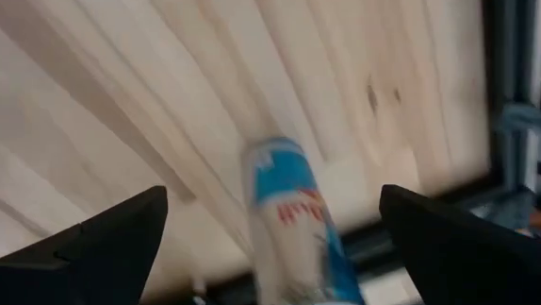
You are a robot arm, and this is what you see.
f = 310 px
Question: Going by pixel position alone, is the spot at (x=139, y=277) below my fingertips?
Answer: Yes

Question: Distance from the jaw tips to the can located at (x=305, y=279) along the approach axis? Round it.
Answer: 2 centimeters

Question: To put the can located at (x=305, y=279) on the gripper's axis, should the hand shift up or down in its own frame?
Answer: Down

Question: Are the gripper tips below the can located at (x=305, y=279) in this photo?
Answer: No

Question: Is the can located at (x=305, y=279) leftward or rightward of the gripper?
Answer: Right

